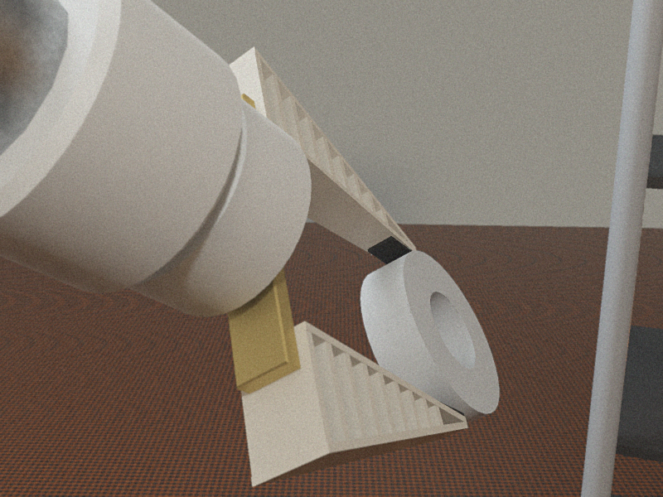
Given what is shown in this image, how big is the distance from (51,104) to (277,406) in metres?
0.092

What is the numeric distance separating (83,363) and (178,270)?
7.483 feet

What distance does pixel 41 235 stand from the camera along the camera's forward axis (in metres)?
0.163

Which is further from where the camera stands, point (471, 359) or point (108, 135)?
point (471, 359)

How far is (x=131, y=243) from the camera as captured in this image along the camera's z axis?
17.2cm

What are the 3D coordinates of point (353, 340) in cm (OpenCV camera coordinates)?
(7.0, 29.4, 254.4)

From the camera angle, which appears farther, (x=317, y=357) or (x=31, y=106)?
(x=317, y=357)

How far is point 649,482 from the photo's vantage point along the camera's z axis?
1.750 metres

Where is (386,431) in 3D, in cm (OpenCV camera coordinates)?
(1.6, 5.2, 22.6)

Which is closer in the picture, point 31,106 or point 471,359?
point 31,106

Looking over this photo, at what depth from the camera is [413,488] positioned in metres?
1.714

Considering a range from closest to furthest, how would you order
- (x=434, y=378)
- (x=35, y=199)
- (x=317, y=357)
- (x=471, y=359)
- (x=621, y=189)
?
(x=35, y=199)
(x=317, y=357)
(x=434, y=378)
(x=471, y=359)
(x=621, y=189)

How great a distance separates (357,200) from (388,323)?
0.045m

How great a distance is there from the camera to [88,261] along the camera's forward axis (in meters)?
0.173

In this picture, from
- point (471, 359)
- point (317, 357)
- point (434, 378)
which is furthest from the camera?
point (471, 359)

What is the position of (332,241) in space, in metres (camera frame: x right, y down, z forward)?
(0.006, -0.033, 3.782)

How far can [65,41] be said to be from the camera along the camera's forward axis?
0.527 feet

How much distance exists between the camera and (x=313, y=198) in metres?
0.281

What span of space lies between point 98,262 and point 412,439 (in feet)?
0.372

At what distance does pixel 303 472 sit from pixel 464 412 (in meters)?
0.092

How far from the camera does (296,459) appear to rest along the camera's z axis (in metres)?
0.192

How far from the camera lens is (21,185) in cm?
15.3

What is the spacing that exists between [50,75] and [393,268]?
165 millimetres
